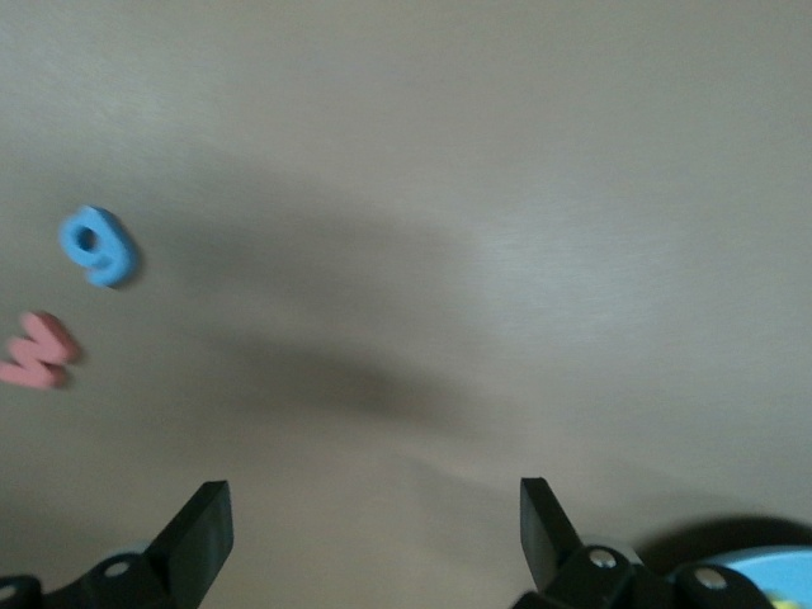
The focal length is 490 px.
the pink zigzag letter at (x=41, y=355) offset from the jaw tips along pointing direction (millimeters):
66
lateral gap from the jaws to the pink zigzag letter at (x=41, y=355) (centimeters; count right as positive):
-15.8
